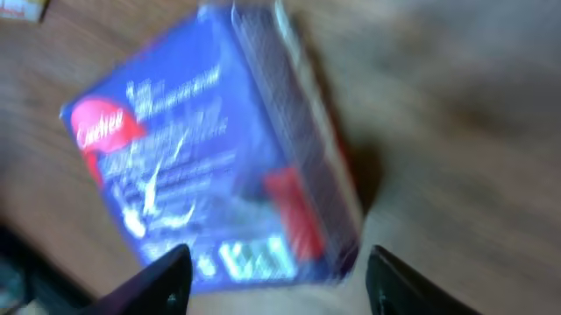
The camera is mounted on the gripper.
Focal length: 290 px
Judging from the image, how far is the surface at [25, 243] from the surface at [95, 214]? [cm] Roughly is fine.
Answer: 17 centimetres
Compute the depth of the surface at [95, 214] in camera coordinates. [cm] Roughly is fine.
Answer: 27 centimetres
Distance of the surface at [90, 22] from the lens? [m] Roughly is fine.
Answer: 0.20 metres
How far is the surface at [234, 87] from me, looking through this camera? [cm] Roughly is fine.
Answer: 10 centimetres
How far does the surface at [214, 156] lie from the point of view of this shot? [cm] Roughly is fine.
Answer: 11 centimetres
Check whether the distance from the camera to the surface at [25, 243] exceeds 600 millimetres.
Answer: No
